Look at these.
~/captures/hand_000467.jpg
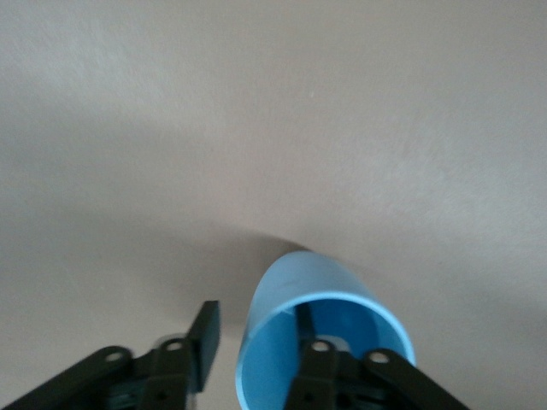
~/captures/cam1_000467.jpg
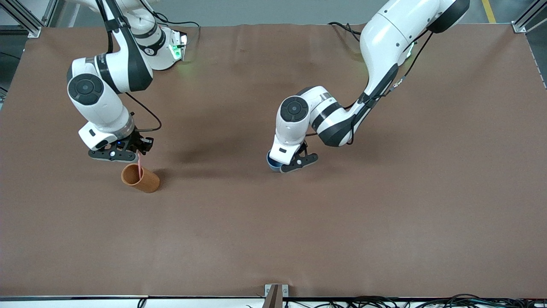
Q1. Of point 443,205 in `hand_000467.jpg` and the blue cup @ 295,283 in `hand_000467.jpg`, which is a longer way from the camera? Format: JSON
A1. {"answer": "point 443,205 in `hand_000467.jpg`"}

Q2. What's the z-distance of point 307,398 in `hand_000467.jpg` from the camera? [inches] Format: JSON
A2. {"answer_in": 3}

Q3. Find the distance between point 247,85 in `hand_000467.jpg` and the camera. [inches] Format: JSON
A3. {"answer_in": 8}

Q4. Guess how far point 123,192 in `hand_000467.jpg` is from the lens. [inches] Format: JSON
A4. {"answer_in": 9}

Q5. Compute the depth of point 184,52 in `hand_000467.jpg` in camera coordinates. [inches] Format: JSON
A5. {"answer_in": 8}

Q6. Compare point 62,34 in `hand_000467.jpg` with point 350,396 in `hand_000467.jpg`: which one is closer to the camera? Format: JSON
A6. {"answer": "point 350,396 in `hand_000467.jpg`"}

